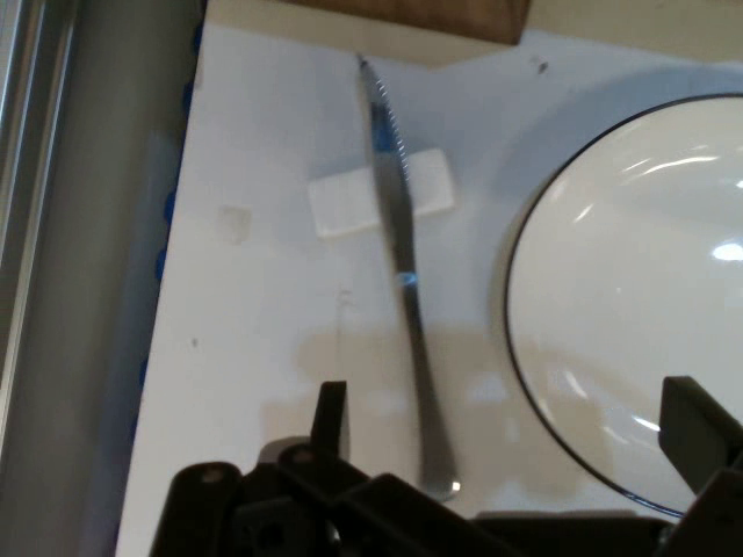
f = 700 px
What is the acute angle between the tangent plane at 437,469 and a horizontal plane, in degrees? About 1 degree.
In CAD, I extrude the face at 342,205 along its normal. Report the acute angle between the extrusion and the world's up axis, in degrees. About 1 degree.
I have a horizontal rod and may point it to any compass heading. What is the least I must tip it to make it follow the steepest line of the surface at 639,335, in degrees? About 3 degrees.
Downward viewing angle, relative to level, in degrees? About 75 degrees.
